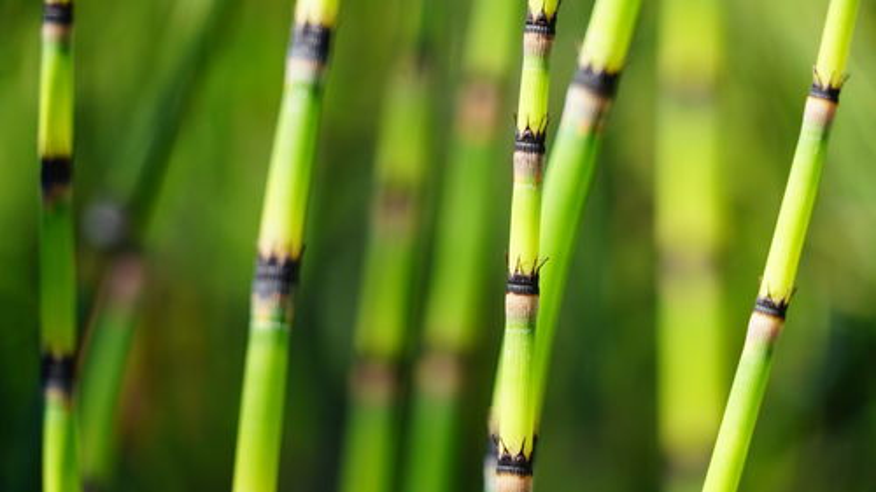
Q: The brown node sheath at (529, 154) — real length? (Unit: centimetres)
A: approx. 1.2 centimetres
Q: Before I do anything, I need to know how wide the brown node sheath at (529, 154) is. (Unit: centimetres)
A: approx. 0.7 centimetres
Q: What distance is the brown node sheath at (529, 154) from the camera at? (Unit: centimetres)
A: approx. 45.6 centimetres
